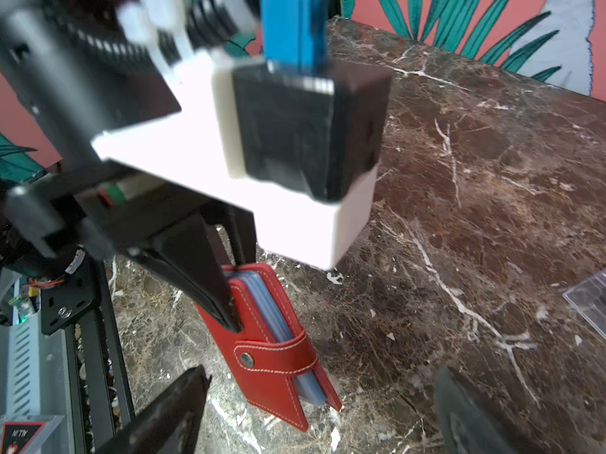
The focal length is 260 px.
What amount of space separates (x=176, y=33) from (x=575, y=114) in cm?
51.4

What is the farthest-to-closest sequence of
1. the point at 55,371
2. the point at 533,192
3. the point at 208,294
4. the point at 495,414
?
the point at 55,371 > the point at 533,192 > the point at 208,294 > the point at 495,414

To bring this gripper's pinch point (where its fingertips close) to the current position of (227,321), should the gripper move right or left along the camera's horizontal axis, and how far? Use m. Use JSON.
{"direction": "left", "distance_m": 0.046}

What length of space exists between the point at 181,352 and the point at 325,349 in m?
0.167

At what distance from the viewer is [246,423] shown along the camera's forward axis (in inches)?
9.56

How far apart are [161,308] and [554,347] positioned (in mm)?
426

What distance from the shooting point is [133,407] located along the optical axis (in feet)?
0.909

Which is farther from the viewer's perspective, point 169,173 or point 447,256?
point 447,256

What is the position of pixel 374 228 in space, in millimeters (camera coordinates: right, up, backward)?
(93, -3, -323)

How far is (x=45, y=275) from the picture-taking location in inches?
14.47

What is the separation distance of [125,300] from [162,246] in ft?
1.058

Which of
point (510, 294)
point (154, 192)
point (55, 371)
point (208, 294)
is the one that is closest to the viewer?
point (154, 192)

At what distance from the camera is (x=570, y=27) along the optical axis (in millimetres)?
367

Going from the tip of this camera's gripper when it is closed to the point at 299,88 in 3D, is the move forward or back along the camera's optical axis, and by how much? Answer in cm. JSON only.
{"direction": "back", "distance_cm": 4.1}

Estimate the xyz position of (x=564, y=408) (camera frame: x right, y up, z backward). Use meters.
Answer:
(0.216, -0.140, -0.192)

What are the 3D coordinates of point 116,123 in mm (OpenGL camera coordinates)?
(-69, 36, -100)

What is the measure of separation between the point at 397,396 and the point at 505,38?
22.56 inches

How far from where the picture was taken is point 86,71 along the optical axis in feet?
0.315

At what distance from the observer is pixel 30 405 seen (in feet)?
0.994

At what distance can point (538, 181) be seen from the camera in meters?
0.304

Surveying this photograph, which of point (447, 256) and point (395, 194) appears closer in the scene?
point (447, 256)

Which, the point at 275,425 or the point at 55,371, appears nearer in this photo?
the point at 275,425

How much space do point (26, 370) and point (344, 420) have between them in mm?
390

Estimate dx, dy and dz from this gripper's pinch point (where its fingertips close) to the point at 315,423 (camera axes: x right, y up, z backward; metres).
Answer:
(0.007, -0.116, -0.136)

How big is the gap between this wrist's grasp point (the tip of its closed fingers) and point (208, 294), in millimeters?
65

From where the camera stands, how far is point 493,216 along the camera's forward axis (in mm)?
293

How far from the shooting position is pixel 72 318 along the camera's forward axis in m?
0.350
